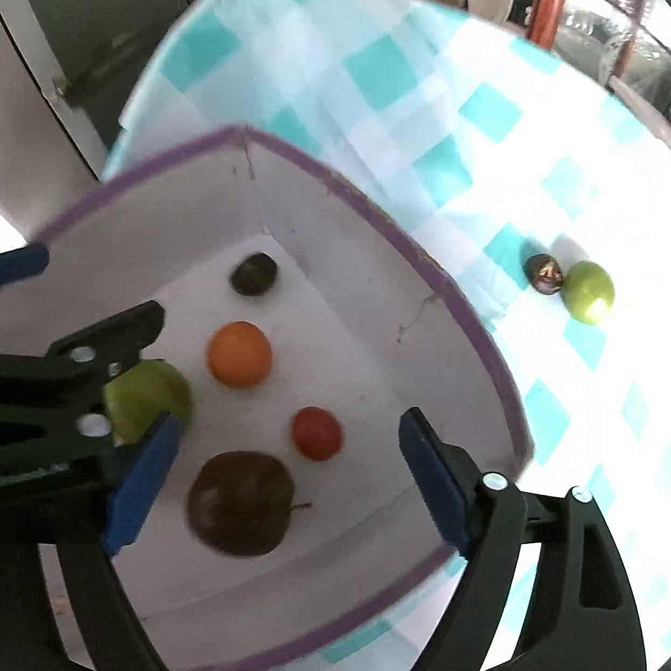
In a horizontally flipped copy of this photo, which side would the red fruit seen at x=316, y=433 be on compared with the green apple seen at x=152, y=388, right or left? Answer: left
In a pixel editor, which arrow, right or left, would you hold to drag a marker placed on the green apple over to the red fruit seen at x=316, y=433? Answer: right
